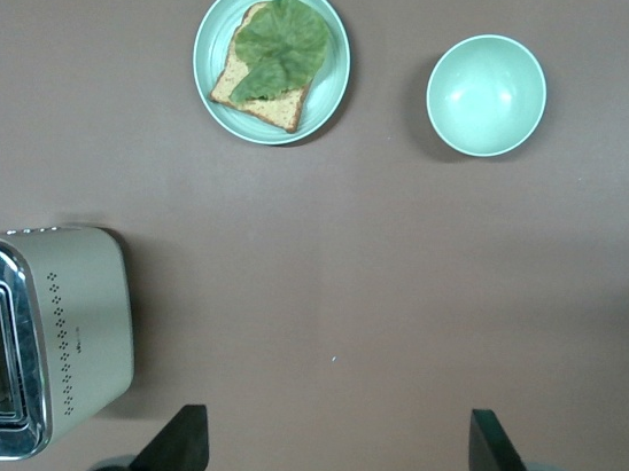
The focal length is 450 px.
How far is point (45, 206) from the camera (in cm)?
62.1
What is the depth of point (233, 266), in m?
0.61
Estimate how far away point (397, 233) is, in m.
0.59
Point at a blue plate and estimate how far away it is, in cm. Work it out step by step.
Position in the image: (222, 20)
Opposite edges: (193, 64), (349, 64)
Size in pixels = 349 - 193 = 156 px
True size ≈ 19.7 cm
Distance = focal length × true size / size in pixels = 450 × 19.7 / 156 = 56.8 cm
